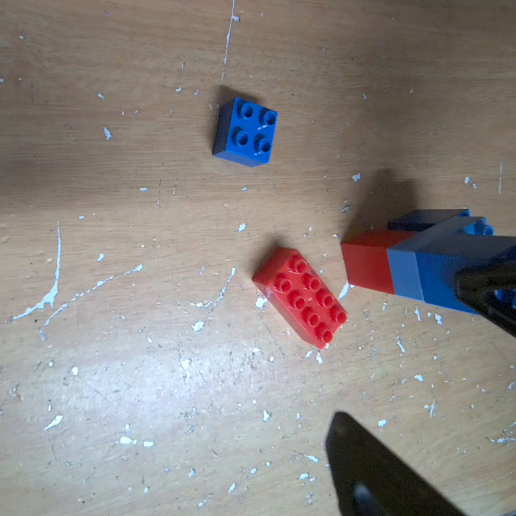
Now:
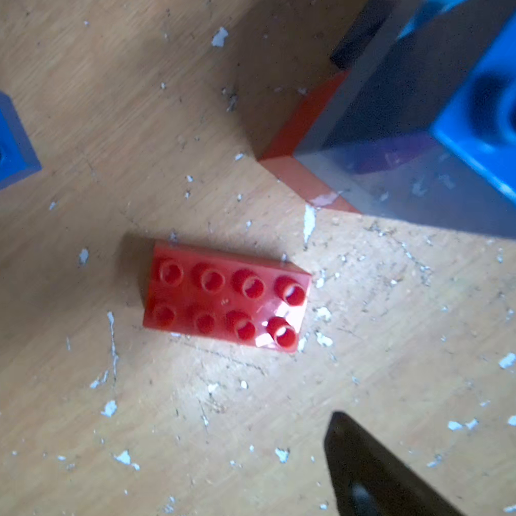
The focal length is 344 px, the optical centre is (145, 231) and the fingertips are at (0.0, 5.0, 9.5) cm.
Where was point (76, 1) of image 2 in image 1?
[314, 109]
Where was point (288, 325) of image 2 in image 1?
[327, 331]
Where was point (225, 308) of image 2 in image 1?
[307, 303]
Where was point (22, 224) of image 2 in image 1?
[224, 186]
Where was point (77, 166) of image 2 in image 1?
[268, 180]
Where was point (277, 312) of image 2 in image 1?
[326, 321]
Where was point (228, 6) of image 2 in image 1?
[366, 167]
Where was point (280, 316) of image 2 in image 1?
[327, 324]
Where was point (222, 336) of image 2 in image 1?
[300, 316]
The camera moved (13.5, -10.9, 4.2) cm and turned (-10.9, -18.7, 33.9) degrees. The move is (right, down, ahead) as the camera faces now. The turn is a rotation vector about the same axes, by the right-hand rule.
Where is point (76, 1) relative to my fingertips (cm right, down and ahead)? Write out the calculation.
Match in image 1: (314, 109)
Lens distortion: small
Without the rotation = (314, 109) rotated by (10.9, 18.7, -33.9) degrees = (346, -151)
Parallax in x = 346 - 76 = 270 px
Pixels from centre = 346 - 145 = 201 px
Depth = (focal length * move right - pixels from centre * move ahead) / parallax = (344 * 13.5 - 201 * 4.2) / 270 = (4644 - 844.2) / 270 = 3799.8 / 270 = 14.1 cm
Right of the camera ~ -2.9 cm
Down from the camera ~ -8.9 cm
From the fingertips = (right, down, depth) - fingertips = (-2.9, -8.9, 14.1) - (0.0, 5.0, 9.5) = (-2.9, -13.9, 4.6) cm
Between the fingers? no
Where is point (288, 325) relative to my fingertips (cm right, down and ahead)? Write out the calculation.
Match in image 1: (327, 331)
Lens distortion: small
Without the rotation = (327, 331) rotated by (10.9, 18.7, -33.9) degrees = (515, 95)
Parallax in y = 95 - 325 = -230 px
Pixels from centre = 95 - 231 = -136 px
Depth = (focal length * move down - pixels from centre * move ahead) / parallax = (344 * (-10.9) - (-136) * 4.2) / (-230) = (-3749.6 - (-571.2)) / (-230) = -3178.4 / (-230) = 13.8 cm
Right of the camera ~ 5.7 cm
Down from the camera ~ 3.5 cm
From the fingertips = (right, down, depth) - fingertips = (5.7, 3.5, 13.8) - (0.0, 5.0, 9.5) = (5.7, -1.5, 4.3) cm
Between the fingers? no
